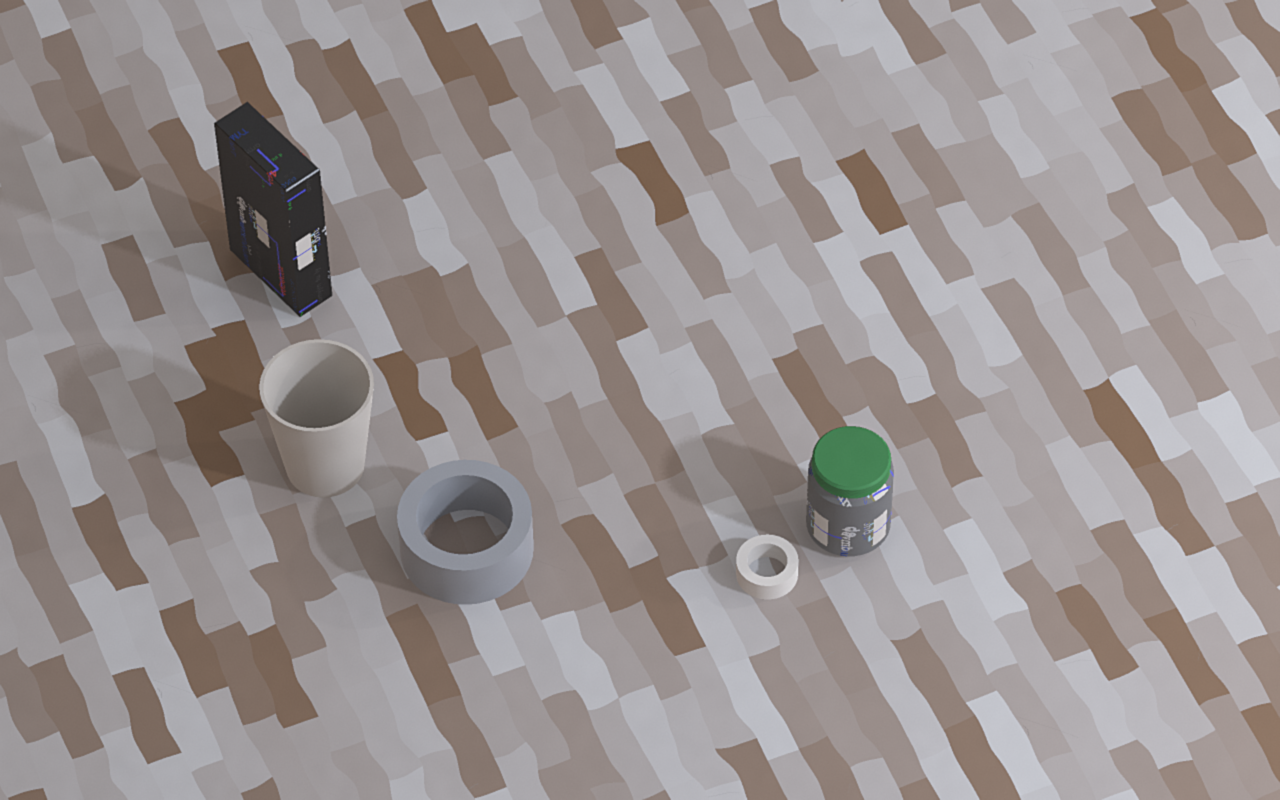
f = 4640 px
Could you estimate how far point (523, 569) is from the camera in m? Answer in a sentence.
Answer: It's roughly 3.65 metres from the lens.
How far back from the lens is the cup at (319, 414) in m? Tell me briefly.
Answer: Estimated at 3.72 metres.
How far from the camera would you say the jar at (849, 491) is in m? Tell me briefly.
Answer: 3.60 metres or so.
